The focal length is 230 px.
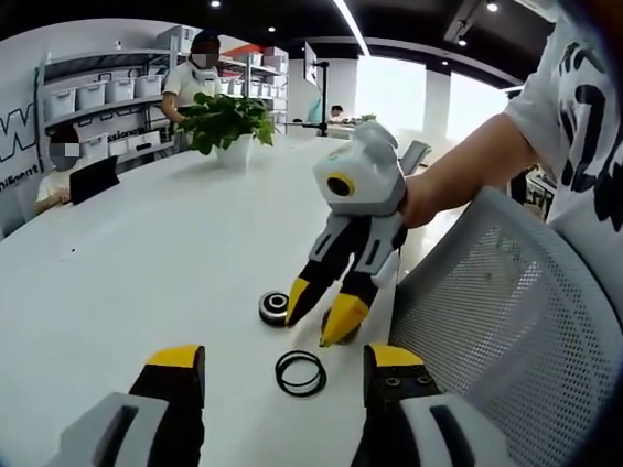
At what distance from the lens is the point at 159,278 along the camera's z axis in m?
0.28

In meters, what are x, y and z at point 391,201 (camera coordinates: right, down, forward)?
(0.072, -0.029, 0.198)

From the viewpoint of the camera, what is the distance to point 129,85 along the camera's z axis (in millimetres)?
1283

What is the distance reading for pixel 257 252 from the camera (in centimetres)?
36.1

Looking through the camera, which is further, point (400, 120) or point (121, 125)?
point (400, 120)

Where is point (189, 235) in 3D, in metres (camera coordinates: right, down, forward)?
(-0.227, 0.002, 0.394)

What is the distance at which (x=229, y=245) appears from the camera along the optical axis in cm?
37.5

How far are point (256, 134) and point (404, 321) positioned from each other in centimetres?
75.1

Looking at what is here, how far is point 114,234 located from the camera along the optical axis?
373 mm

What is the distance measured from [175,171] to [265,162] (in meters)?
0.36

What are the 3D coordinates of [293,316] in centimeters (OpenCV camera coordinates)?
(-1.6, 7.9, 21.3)

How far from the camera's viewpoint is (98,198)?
0.55 m

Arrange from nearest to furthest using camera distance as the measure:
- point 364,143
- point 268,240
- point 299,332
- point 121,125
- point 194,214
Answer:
1. point 364,143
2. point 299,332
3. point 268,240
4. point 194,214
5. point 121,125

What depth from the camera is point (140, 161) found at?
6.415 feet

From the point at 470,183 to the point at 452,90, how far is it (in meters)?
5.45

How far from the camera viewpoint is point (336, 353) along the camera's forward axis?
218mm

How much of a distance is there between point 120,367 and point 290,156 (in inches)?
38.95

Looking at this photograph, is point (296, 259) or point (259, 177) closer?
point (296, 259)

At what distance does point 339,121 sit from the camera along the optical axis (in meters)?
3.97

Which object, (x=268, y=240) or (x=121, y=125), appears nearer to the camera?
(x=268, y=240)

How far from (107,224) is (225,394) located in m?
0.52

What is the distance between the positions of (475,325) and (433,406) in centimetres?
17.6

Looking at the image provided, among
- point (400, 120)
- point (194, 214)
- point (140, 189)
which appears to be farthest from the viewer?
point (400, 120)
